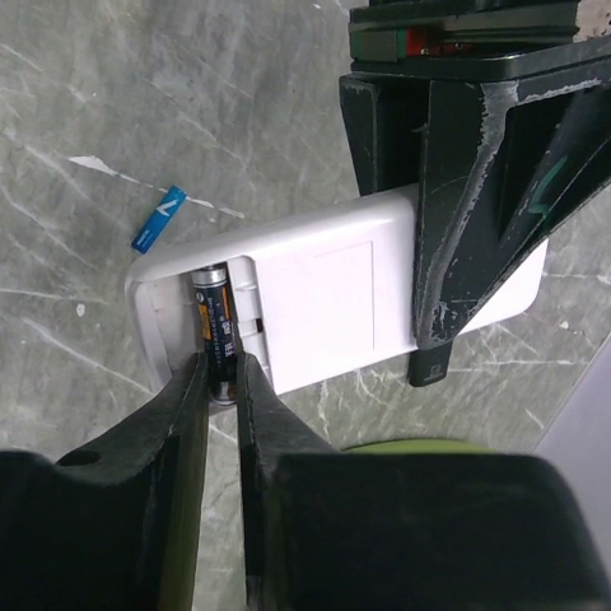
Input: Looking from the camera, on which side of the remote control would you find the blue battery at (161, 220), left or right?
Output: Left.
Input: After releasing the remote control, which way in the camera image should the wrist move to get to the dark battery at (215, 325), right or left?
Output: Left.
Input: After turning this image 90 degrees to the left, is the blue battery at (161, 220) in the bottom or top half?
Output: Bottom.
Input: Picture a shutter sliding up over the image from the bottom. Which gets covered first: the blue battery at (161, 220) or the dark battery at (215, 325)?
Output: The dark battery.
